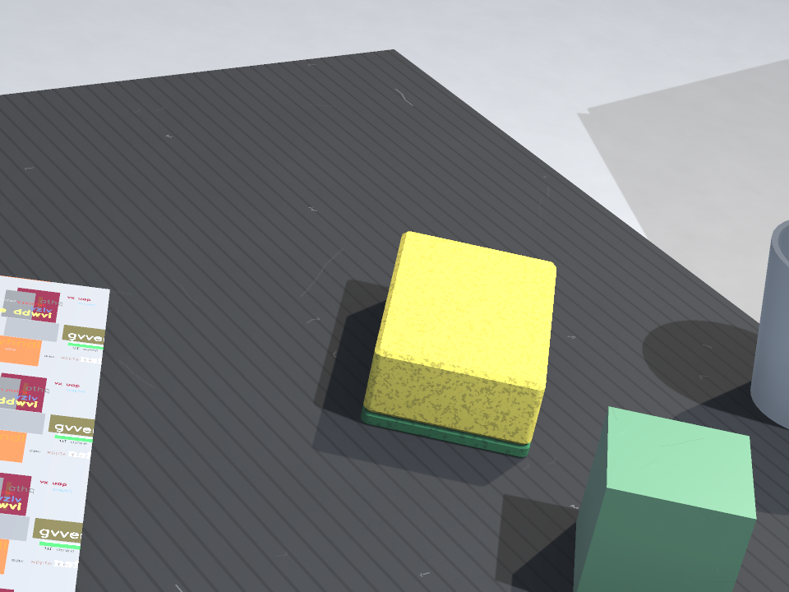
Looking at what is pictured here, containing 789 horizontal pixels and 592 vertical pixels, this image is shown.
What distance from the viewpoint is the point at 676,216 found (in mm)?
2789

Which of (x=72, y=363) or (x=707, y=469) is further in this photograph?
(x=72, y=363)

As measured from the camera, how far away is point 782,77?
3.282 meters

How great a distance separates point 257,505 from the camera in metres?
0.827

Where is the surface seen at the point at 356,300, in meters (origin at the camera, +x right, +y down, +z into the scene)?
(-0.018, 0.002, 0.979)

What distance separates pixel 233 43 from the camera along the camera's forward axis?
9.870 ft

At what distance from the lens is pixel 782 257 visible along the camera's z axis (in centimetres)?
92.1

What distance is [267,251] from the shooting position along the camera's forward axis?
100.4 cm

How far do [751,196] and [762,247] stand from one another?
5.86 inches

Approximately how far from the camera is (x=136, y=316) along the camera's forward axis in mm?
932

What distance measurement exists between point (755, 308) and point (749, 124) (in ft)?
1.859

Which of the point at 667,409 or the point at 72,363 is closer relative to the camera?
the point at 72,363

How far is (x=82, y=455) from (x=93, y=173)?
0.256 metres

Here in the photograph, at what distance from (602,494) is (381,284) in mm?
237

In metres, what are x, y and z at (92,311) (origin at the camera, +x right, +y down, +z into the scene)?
(-0.132, 0.007, 0.909)

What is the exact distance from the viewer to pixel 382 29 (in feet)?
10.354

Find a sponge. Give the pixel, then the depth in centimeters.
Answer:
(463, 345), 88.8 centimeters

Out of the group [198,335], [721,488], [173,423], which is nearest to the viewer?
[721,488]
